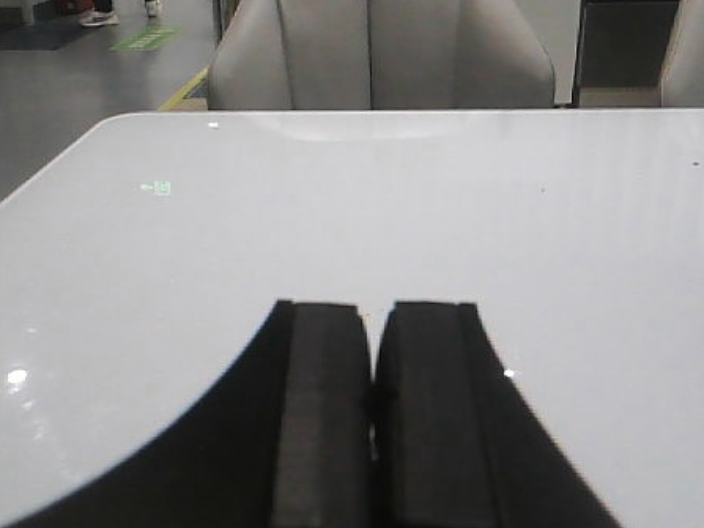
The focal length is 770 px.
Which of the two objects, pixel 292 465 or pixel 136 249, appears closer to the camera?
pixel 292 465

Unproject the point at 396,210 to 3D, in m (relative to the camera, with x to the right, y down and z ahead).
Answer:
(0.037, -0.045, 0.642)

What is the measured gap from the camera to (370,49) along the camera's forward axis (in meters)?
1.165

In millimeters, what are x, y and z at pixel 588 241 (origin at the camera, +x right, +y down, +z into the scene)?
(178, -17, 579)

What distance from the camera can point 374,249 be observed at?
57.7 centimetres

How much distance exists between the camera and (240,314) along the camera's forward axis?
1.642 feet

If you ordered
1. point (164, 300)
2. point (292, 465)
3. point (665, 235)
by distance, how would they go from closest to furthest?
point (292, 465) → point (164, 300) → point (665, 235)

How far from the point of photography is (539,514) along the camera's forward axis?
0.077m

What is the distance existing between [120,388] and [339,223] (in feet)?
0.791

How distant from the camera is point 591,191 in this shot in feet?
2.189

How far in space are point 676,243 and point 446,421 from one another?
1.762ft

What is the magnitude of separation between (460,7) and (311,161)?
1.639 ft

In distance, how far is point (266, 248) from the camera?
585 mm

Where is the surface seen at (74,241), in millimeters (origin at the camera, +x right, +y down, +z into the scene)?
(-213, -18, 604)

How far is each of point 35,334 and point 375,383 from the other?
1.404 feet

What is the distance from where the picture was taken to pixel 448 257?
561 millimetres

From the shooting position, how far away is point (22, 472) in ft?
1.251

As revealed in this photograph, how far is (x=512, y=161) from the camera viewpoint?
29.18 inches

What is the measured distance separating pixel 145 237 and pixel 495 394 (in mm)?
544

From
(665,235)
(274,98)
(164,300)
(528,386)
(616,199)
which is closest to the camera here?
(528,386)

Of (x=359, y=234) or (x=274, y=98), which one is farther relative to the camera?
(x=274, y=98)

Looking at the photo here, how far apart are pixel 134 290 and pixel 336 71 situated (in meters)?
0.704

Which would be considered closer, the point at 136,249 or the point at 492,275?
the point at 492,275
